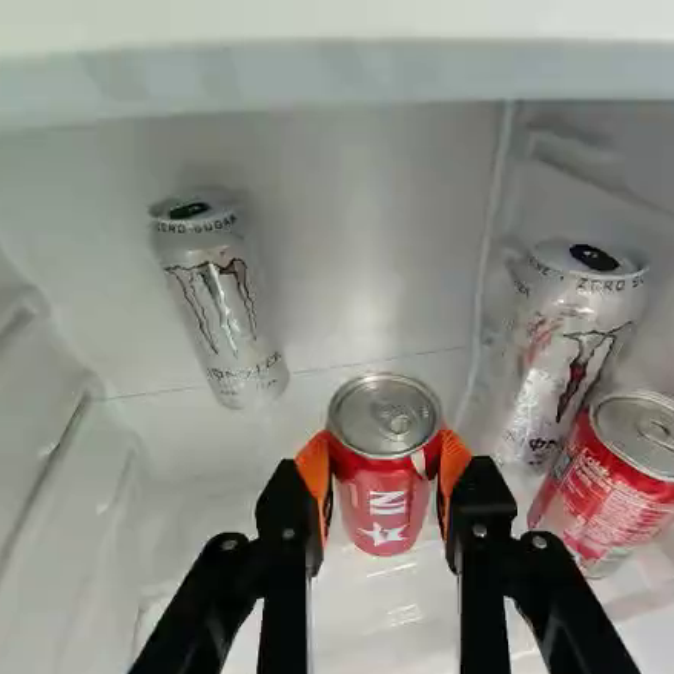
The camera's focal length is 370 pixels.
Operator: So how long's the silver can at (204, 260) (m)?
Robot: 0.155
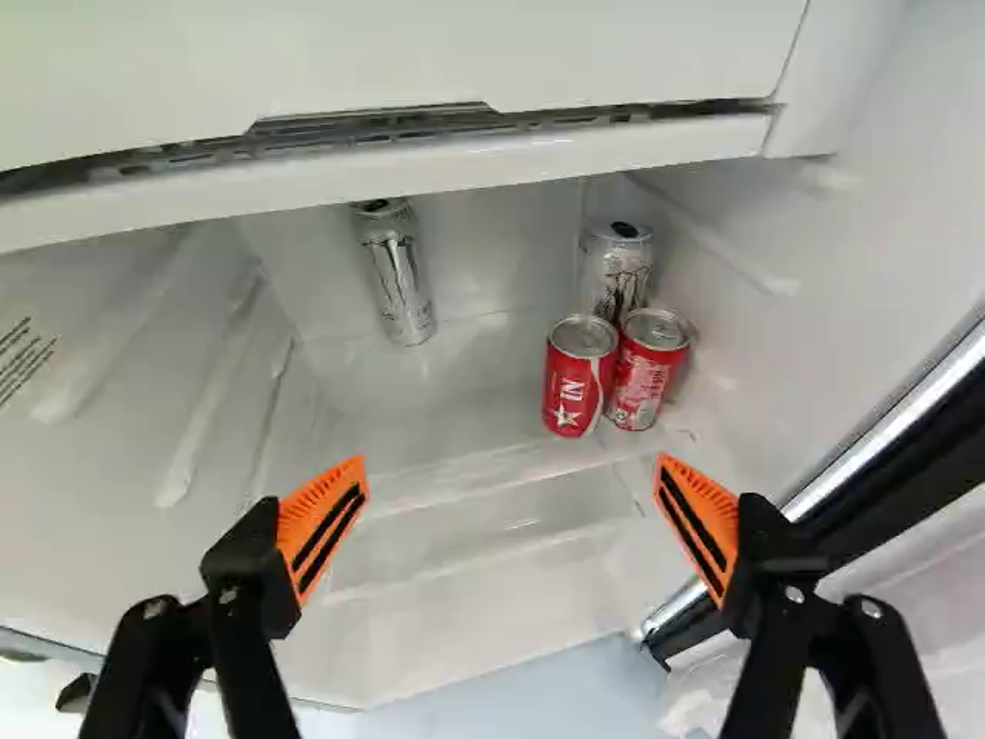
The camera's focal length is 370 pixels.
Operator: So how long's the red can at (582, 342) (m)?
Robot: 0.108
